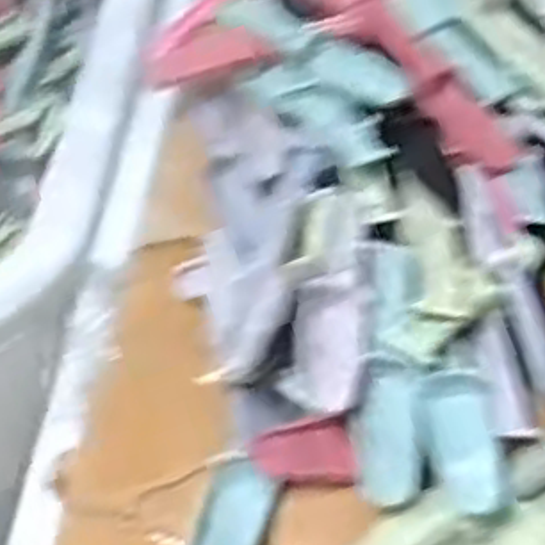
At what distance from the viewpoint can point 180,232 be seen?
1.500ft

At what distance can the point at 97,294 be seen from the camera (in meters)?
0.457

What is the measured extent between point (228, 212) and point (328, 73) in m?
0.079

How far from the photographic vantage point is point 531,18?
21.60 inches

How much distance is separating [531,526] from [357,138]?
171mm

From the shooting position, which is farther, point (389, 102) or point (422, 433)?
point (389, 102)

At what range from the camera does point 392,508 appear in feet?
1.226

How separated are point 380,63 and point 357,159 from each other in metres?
0.059

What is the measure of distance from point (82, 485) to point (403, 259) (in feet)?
0.482

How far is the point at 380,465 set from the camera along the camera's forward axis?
37.9cm

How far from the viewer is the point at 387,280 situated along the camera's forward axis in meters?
0.411

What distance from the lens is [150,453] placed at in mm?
394

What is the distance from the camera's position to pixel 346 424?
1.285 feet

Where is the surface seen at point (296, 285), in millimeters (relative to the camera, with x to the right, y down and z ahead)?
(9, 5, 405)

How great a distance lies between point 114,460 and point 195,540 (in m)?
0.043

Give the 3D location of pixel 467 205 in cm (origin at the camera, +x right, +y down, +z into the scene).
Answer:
(8.0, -2.8, 43.8)

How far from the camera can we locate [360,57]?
47.5 cm

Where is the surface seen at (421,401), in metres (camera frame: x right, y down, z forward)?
(0.053, 0.046, 0.390)

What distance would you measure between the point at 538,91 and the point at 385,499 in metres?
0.223
